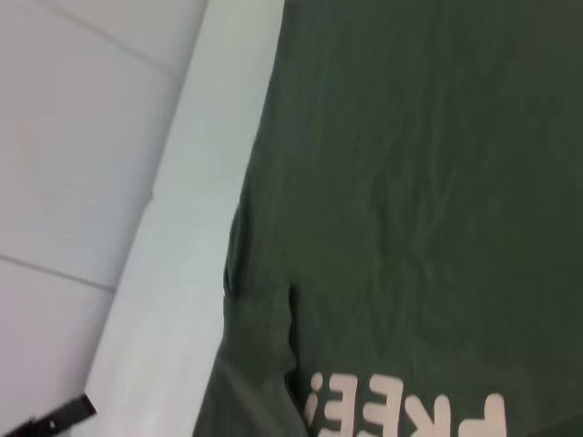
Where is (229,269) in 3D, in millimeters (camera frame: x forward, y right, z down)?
(585, -72, 53)

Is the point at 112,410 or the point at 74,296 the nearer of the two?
the point at 112,410

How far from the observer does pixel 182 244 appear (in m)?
0.73

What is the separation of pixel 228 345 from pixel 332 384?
146mm

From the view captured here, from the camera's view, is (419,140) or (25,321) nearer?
(419,140)

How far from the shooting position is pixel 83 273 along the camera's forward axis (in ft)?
2.79

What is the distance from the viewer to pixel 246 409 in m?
0.50

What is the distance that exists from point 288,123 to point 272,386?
297 millimetres

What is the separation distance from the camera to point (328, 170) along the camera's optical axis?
20.98 inches

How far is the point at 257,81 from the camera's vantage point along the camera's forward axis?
735 mm

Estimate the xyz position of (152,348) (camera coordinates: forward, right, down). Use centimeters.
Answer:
(69.0, -17.9, 15.9)

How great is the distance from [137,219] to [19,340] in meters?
0.25

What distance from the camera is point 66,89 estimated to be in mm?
862

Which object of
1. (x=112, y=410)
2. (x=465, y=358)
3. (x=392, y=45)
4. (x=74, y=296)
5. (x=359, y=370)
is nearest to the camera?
(x=465, y=358)

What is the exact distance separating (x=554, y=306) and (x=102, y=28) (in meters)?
0.83

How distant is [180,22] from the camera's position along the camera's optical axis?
1000mm

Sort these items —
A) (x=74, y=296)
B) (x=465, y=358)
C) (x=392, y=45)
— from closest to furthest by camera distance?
(x=465, y=358) < (x=392, y=45) < (x=74, y=296)

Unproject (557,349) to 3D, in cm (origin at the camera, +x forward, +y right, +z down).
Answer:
(30.5, 14.3, 7.1)

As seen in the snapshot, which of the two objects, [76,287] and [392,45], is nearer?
[392,45]

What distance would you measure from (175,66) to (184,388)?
23.77 inches

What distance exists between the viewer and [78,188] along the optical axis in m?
0.86

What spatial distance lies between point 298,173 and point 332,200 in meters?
0.08

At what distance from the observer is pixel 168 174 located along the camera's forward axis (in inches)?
34.05
